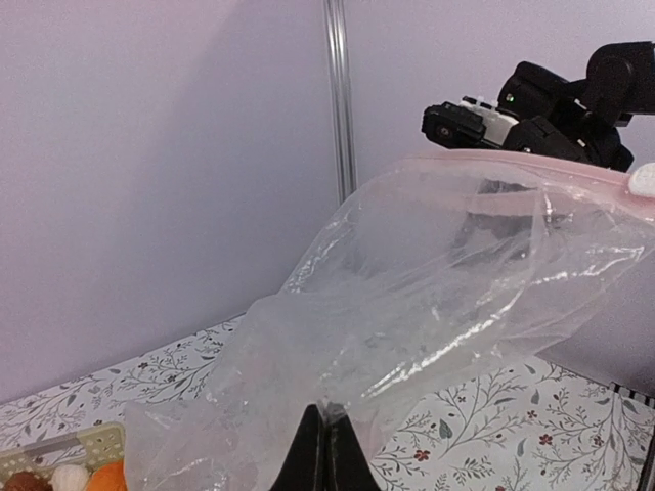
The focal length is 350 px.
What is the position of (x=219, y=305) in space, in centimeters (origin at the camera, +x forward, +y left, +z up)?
(66.9, 21.0, -12.9)

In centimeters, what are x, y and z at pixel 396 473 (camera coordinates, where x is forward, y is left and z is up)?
(33.0, -8.2, -26.4)

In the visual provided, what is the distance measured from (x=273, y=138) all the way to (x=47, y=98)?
16.75 inches

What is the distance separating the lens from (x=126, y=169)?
49.9cm

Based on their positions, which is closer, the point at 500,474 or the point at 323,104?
the point at 500,474

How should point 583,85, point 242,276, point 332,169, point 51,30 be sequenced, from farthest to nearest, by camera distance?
point 332,169 > point 242,276 > point 51,30 > point 583,85

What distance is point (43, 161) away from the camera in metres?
0.407

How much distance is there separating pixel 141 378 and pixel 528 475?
22.89 inches

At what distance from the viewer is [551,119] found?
256 mm

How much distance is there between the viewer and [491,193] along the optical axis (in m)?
0.140

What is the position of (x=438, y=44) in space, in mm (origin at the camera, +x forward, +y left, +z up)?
(529, -202, 347)

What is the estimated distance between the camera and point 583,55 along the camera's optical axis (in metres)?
0.351

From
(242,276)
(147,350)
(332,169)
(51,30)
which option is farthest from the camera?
(332,169)

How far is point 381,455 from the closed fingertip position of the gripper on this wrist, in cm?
33.9

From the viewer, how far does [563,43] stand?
367 mm

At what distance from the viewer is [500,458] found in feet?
1.049

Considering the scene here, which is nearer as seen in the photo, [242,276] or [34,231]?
[34,231]

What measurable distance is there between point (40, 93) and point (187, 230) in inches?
13.93

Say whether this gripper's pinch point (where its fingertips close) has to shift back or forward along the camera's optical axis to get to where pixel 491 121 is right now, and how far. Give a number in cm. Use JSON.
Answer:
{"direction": "forward", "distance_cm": 15.9}

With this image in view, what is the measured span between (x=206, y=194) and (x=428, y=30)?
0.504 m

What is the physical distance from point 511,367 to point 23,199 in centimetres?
79.7

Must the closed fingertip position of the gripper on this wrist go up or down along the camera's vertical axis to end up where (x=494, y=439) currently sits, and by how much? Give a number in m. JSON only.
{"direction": "down", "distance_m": 0.193}

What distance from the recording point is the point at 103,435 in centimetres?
30.5

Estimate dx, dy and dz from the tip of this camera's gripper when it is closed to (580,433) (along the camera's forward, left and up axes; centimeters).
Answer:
(22.3, -32.9, -19.5)

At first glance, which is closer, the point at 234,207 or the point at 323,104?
the point at 234,207

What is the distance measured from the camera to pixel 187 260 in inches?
23.82

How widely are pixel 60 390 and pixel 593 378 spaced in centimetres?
89.4
